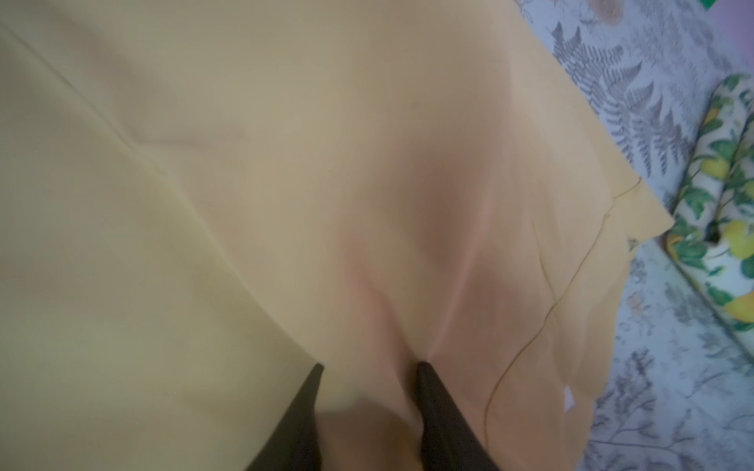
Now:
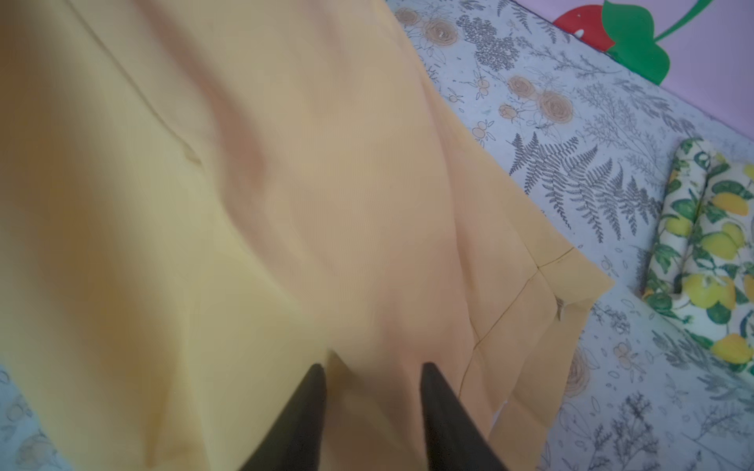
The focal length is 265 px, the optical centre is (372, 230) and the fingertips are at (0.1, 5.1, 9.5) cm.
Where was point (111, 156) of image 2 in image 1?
out of view
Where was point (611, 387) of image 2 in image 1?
[620, 340]
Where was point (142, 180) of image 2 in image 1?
out of view
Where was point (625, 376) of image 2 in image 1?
[635, 329]
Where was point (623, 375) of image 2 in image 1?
[633, 327]
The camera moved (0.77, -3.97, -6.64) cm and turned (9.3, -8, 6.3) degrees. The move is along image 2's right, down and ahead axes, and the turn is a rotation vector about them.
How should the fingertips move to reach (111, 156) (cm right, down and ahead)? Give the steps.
Match in image 1: out of view, so can't triangulate
Estimated depth ≈ 8.5 cm
Right of the camera ≈ -8.4 cm
Down from the camera ≈ -2.2 cm
Offset = (right, down, depth) − fingertips = (-8.4, -2.2, 8.5) − (0.1, 5.1, 9.5) = (-8.5, -7.3, -1.0) cm
Between the fingers? no
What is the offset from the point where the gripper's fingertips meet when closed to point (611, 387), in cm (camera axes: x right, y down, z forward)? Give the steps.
Match in image 1: (620, 340)
Lens distortion: small
Without the rotation = (620, 340) rotated by (-9.3, 8, -6.3) degrees = (746, 381)
Shift in x = 746 − 611 = 135 px
Pixels from centre = 746 − 372 = 374 px
Depth = (focal length × move right − pixels from centre × move ahead) / shift = (265 × 0.77 − 374 × (-6.64)) / 135 = (204.05 − (-2483.36)) / 135 = 2687.41 / 135 = 19.9 cm
Right of the camera ≈ 18.1 cm
Down from the camera ≈ 11.0 cm
Offset = (right, down, depth) − fingertips = (18.1, 11.0, 19.9) − (0.1, 5.1, 9.5) = (18.0, 5.9, 10.4) cm
Between the fingers? no
